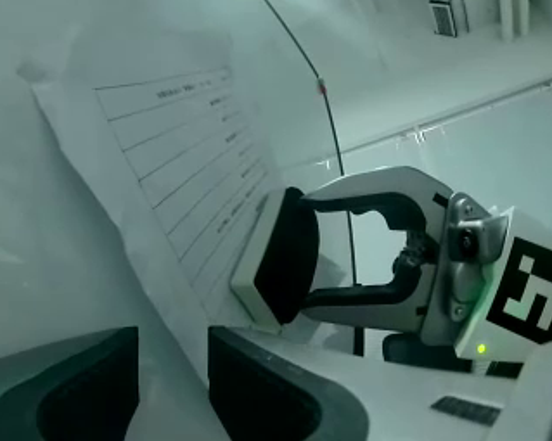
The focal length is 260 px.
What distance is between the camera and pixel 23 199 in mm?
69

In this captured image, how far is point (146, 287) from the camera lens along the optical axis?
0.386ft

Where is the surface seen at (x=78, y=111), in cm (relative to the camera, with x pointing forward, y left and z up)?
(9.3, 9.0, 5.3)

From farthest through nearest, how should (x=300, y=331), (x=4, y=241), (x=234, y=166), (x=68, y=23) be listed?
(x=300, y=331)
(x=234, y=166)
(x=68, y=23)
(x=4, y=241)

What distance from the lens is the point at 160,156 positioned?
0.137 meters

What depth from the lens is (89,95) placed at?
0.099 metres

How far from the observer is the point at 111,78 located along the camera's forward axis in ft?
0.369

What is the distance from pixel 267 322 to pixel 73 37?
0.226 m

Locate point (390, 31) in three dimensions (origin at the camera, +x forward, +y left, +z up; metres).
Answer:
(2.177, -1.169, 1.653)

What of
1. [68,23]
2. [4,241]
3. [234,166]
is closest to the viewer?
[4,241]

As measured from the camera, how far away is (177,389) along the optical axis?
127 mm

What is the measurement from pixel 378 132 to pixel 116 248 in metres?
2.467

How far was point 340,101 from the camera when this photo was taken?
2.466 meters

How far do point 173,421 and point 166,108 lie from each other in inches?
7.59

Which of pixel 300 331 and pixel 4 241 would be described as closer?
pixel 4 241

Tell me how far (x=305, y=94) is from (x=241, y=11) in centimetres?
22.9

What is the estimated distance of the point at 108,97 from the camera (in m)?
0.109

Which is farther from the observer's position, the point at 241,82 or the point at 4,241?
the point at 241,82

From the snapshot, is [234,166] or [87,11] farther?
[234,166]

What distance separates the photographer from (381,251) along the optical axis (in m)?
2.057

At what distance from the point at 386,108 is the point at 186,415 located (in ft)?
8.429

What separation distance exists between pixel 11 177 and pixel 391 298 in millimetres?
237

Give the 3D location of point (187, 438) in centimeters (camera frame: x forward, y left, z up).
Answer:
(13.1, 4.2, -13.6)
